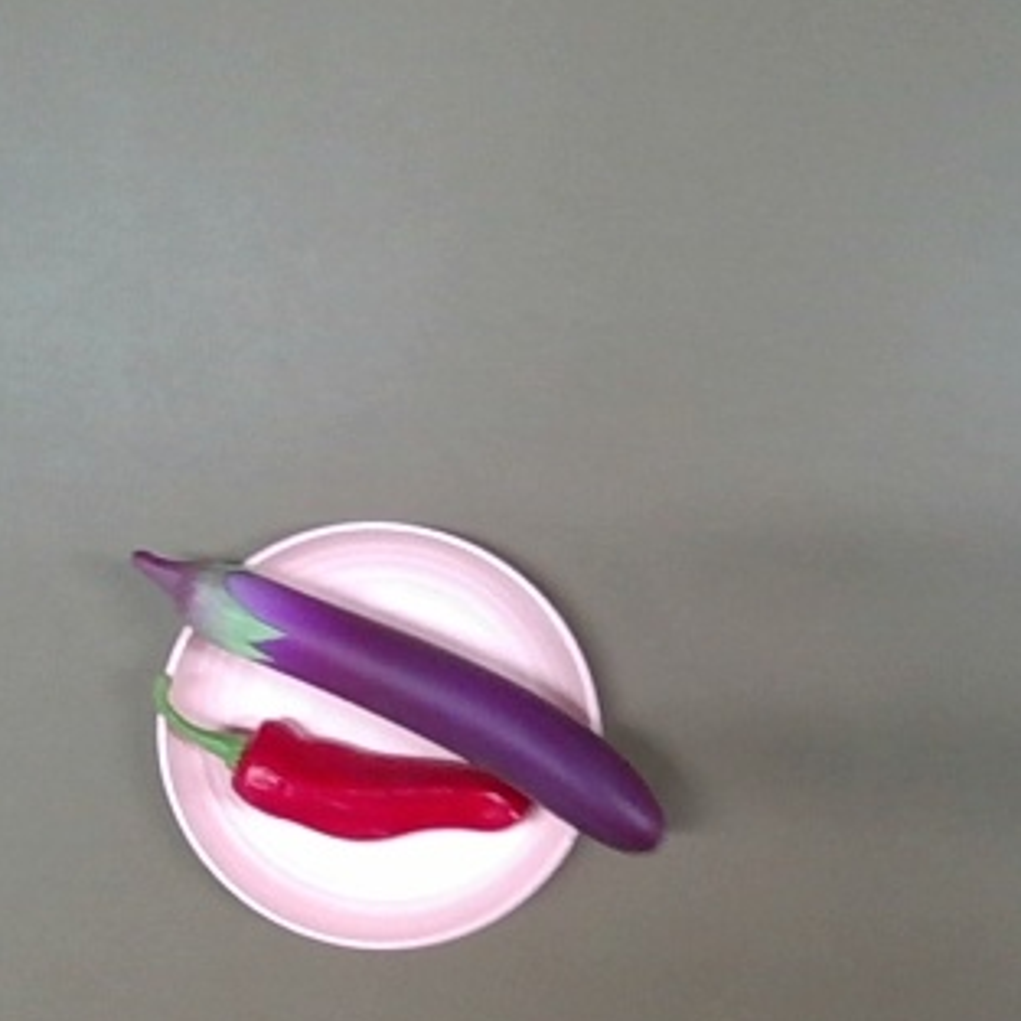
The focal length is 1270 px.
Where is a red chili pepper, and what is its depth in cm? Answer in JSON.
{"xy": [334, 787], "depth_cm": 56.0}
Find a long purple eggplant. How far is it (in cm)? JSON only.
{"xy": [246, 614], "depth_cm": 52.1}
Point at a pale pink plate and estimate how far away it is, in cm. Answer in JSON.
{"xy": [415, 892], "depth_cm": 59.5}
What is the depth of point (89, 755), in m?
0.594
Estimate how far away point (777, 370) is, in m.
0.563
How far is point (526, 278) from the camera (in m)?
0.554
